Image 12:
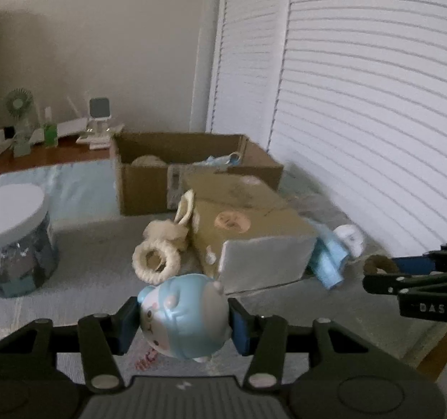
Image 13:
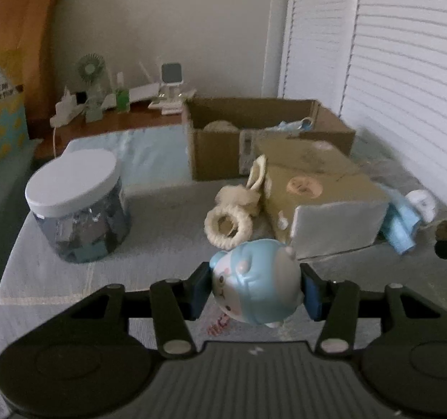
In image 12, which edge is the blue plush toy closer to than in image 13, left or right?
left
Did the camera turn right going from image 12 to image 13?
no
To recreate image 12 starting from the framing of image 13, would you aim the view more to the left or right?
right
